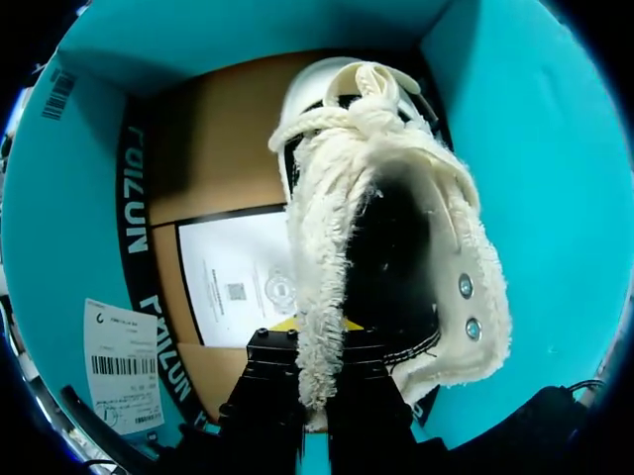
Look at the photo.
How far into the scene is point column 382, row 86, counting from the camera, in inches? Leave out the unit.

2.6

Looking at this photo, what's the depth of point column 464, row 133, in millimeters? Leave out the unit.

97

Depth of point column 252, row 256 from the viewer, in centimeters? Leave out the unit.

15.0

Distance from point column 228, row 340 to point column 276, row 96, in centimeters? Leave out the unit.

20.9

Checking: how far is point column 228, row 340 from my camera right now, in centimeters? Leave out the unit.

15.5

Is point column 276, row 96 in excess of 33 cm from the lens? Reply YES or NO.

NO

